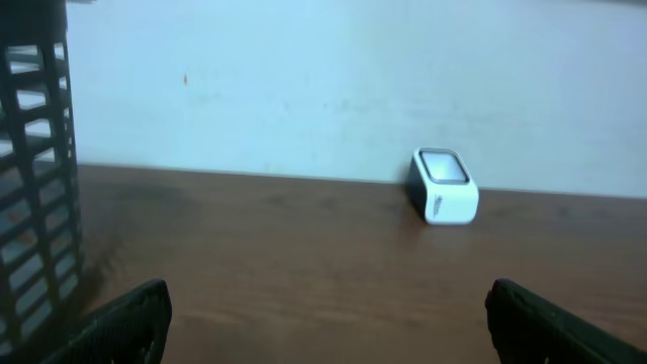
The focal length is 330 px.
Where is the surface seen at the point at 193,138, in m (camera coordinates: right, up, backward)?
(-0.246, 0.084, -0.604)

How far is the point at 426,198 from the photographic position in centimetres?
51.9

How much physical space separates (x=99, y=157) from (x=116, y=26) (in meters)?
0.24

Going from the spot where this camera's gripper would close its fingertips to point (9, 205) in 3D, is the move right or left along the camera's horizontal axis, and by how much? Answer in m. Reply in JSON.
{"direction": "left", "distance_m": 0.198}

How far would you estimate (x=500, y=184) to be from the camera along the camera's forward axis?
684 millimetres

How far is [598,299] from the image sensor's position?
1.335 feet

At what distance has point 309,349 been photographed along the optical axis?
30.9 cm

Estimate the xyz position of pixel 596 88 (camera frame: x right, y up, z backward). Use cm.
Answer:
(50.7, 17.8, -60.9)

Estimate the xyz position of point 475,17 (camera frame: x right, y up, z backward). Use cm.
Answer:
(24.9, 27.7, -54.5)

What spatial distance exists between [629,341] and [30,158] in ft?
1.88

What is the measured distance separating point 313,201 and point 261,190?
0.10 metres

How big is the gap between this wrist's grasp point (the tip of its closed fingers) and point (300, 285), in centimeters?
30.1

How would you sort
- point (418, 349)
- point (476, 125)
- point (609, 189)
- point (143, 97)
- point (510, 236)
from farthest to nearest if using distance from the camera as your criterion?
point (609, 189)
point (476, 125)
point (143, 97)
point (510, 236)
point (418, 349)

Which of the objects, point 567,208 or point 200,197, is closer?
point 200,197

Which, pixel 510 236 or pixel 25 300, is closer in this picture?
pixel 25 300

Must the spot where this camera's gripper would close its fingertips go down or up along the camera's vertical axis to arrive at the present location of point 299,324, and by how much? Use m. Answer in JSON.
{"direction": "down", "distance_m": 0.110}

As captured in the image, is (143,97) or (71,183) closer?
(71,183)

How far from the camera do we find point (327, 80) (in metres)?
0.57

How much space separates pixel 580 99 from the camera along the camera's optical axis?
616mm

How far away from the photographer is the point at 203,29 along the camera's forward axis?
0.53 m

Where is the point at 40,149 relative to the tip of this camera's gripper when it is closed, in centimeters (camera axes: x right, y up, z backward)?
(-19.8, 5.8, -13.1)

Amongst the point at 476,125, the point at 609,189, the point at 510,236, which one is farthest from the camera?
the point at 609,189

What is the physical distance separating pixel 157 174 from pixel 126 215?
0.14 m

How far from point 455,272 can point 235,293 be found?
279 millimetres

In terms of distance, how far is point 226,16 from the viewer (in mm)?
524

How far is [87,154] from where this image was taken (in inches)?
23.84

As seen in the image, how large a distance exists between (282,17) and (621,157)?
0.73 m
